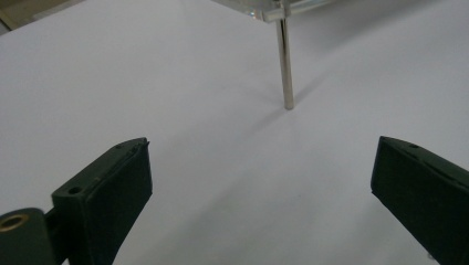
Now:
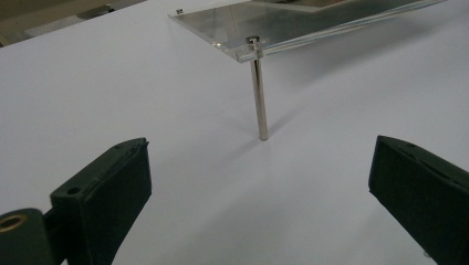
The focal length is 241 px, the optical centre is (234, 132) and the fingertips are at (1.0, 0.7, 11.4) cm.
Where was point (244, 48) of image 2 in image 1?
[270, 6]
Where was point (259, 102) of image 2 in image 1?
[285, 67]
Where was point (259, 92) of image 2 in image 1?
[285, 56]
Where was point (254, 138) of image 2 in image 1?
[279, 108]
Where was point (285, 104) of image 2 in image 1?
[312, 70]
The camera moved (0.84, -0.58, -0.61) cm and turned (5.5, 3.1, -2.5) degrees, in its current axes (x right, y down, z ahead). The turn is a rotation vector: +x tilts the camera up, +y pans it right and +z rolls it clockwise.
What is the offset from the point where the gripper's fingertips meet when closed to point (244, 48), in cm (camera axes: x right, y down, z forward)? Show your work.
Match in image 1: (270, 6)
Lens distortion: small, but the parallax is too slight for a reliable depth
Estimated depth ≈ 14.2 cm
Right of the camera = (x - centre x) × depth / focal length = (244 - 234) × 14.2 / 241 = 0.6 cm
Down from the camera = (y - centre y) × depth / focal length = (48 - 132) × 14.2 / 241 = -4.9 cm
Offset = (right, down, depth) - fingertips = (0.6, -4.9, 14.2) - (1.0, 0.7, 11.4) = (-0.4, -5.6, 2.8) cm
If I closed now, would that point be between the fingertips? no
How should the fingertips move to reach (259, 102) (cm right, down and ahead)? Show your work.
Match in image 1: (285, 67)
Lens distortion: small
Without the rotation = (285, 67) rotated by (-5.5, -3.1, 2.5) degrees = (273, 94)
Disparity in x = 273 - 259 = 14 px
Pixels from centre = 273 - 234 = 39 px
Depth = (focal length × move right - pixels from centre × move ahead) / disparity = (241 × 0.84 - 39 × (-0.61)) / 14 = (202.44 - (-23.79)) / 14 = 226.23 / 14 = 16.2 cm
Right of the camera = (x - centre x) × depth / focal length = (259 - 234) × 16.2 / 241 = 1.7 cm
Down from the camera = (y - centre y) × depth / focal length = (102 - 132) × 16.2 / 241 = -2.0 cm
Offset = (right, down, depth) - fingertips = (1.7, -2.0, 16.2) - (1.0, 0.7, 11.4) = (0.7, -2.7, 4.8) cm
If I closed now, would that point be between the fingertips? no
